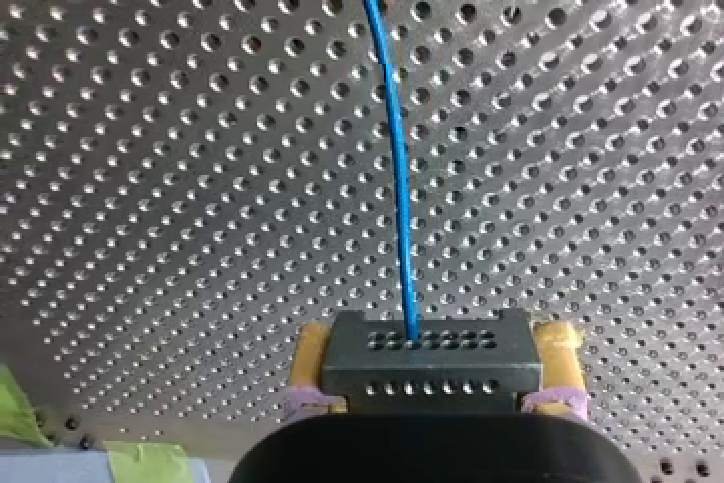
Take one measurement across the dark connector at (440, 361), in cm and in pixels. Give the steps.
Real span ≈ 4.0 cm
Edges: (322, 361), (537, 361)
Apparent span = 537 - 322 = 215 px
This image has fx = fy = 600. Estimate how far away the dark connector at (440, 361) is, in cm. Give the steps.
Distance = focal length * real span / apparent span = 600 * 4.0 / 215 = 11.2 cm
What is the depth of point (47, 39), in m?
0.29
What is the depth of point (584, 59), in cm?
28.3
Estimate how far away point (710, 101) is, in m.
0.29
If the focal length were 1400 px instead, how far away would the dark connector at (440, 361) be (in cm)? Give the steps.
Distance = focal length * real span / apparent span = 1400 * 4.0 / 215 = 26.0 cm
